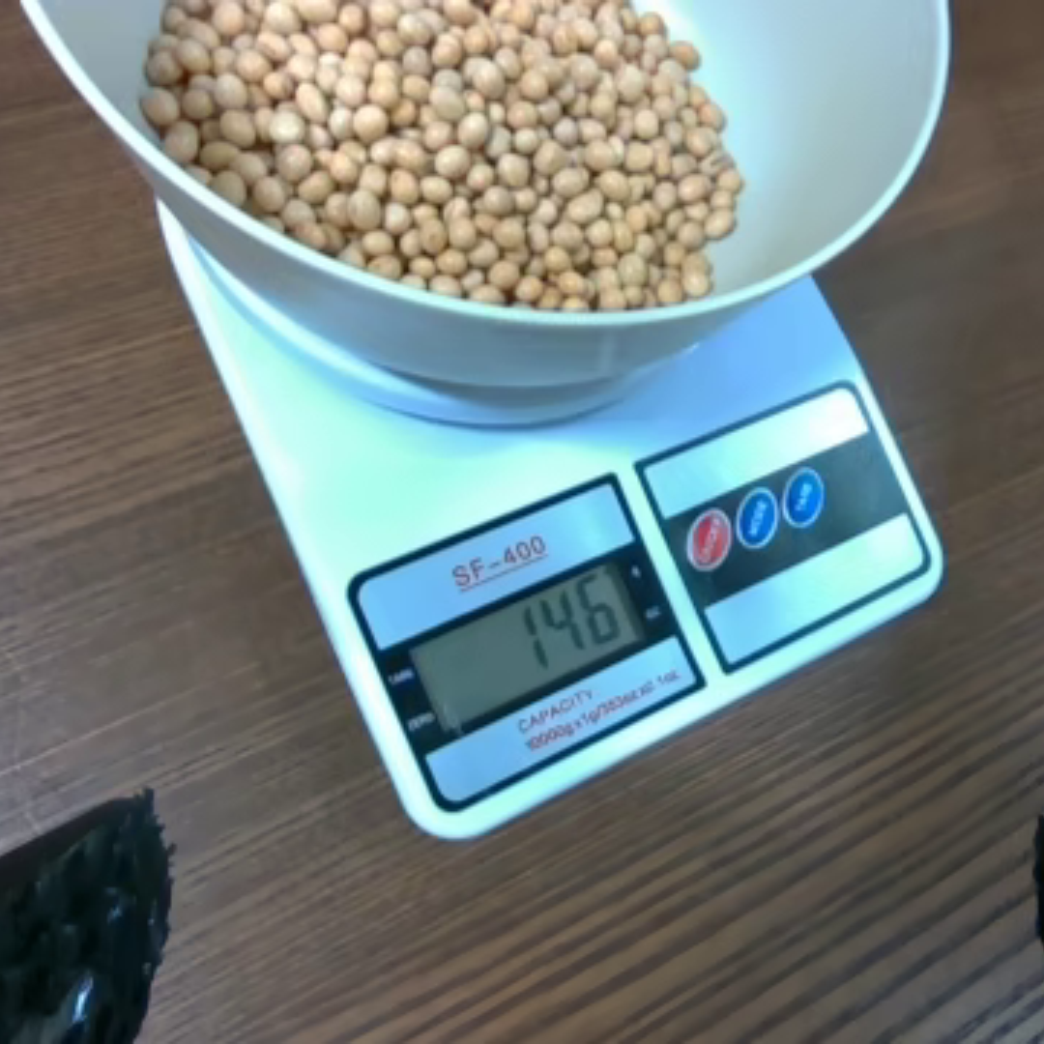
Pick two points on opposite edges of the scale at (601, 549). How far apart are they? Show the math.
Real size ~ 15.0 cm
Edges: (288, 534), (824, 305)
Size in pixels = sqrt((824 - 288)**2 + (534 - 305)**2) = 583 px
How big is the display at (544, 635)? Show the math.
Real size ~ 5.0 cm
Edges: (431, 692), (626, 595)
Size in pixels = sqrt((626 - 431)**2 + (692 - 595)**2) = 218 px
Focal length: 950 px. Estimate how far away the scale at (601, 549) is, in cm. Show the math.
Depth = focal length * real size / size in pixels = 950 * 15.0 / 583 = 24.4 cm
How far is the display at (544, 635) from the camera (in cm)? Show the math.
Depth = focal length * real size / size in pixels = 950 * 5.0 / 218 = 21.8 cm
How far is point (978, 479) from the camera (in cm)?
28.0
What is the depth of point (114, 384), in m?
0.226
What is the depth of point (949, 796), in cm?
24.9
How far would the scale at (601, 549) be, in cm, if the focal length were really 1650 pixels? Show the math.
Depth = focal length * real size / size in pixels = 1650 * 15.0 / 583 = 42.5 cm
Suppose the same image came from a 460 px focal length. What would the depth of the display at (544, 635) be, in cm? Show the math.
Depth = focal length * real size / size in pixels = 460 * 5.0 / 218 = 10.6 cm
